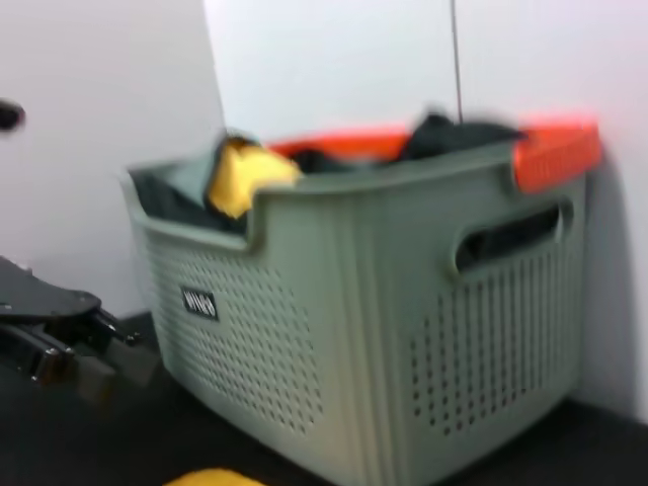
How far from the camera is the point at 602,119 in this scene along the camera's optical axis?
1.466 ft

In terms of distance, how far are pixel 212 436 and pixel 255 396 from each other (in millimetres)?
86

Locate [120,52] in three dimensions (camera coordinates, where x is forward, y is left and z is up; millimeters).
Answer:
(785, 266, 244)

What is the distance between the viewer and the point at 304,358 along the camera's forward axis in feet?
1.285

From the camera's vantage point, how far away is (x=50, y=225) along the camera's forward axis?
740 mm

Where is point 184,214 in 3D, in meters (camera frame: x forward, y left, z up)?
(0.509, 0.121, 0.025)

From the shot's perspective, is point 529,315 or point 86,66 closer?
point 529,315

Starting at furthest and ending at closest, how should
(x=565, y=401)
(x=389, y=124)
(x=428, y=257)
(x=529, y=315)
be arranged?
(x=389, y=124) → (x=565, y=401) → (x=529, y=315) → (x=428, y=257)

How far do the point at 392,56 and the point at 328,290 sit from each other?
0.330 m

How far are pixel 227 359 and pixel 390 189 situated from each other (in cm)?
22.1

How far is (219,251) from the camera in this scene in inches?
17.05

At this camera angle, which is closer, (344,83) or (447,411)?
(447,411)

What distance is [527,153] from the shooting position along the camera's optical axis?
0.373m

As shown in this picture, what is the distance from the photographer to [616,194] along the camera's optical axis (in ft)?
1.485

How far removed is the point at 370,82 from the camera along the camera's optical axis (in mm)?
637

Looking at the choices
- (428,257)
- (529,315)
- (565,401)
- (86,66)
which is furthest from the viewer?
(86,66)

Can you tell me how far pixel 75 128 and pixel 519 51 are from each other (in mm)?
531

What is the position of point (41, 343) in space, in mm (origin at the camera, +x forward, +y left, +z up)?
(400, 187, -64)

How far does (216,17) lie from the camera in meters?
0.854

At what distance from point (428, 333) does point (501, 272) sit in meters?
0.068

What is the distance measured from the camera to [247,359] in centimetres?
44.9

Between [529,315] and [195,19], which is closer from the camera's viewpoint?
[529,315]

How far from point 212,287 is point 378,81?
293 mm
